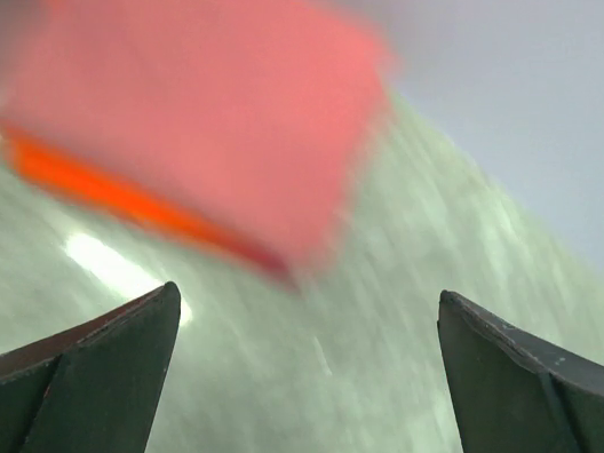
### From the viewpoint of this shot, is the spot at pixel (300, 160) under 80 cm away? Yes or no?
yes

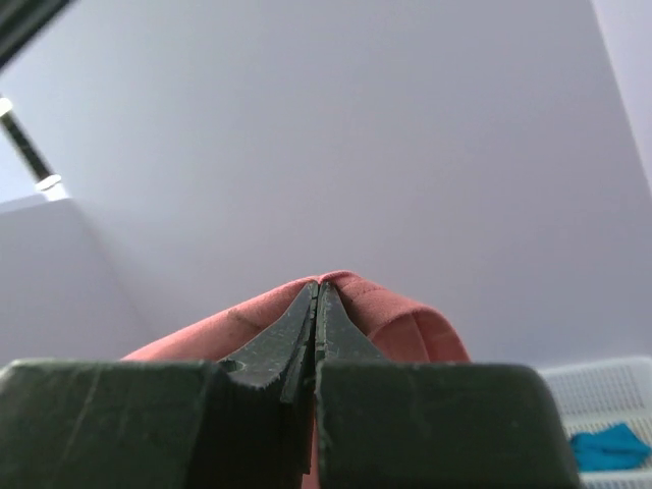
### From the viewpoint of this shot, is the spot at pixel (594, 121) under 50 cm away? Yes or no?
no

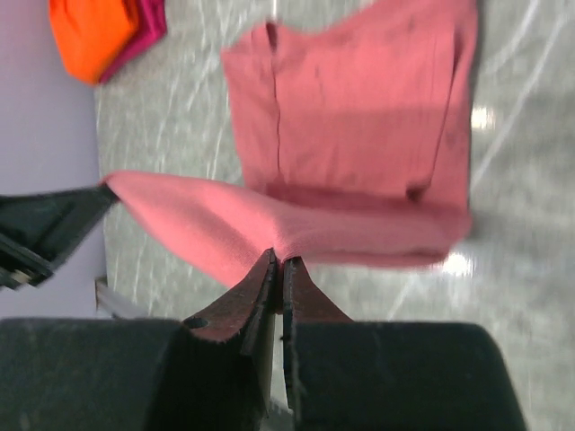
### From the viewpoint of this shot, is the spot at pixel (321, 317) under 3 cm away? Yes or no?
no

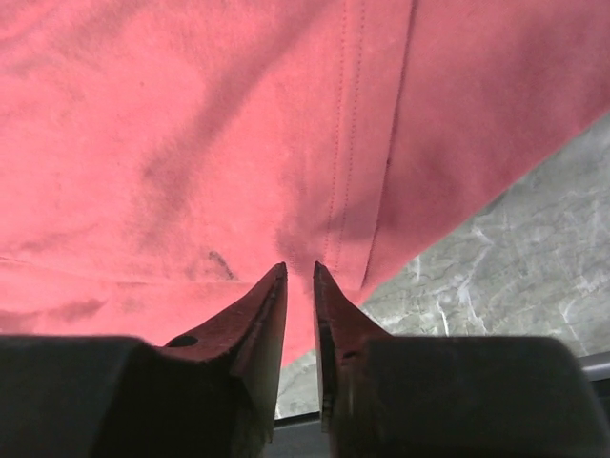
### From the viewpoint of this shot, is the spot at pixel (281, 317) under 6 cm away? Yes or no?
no

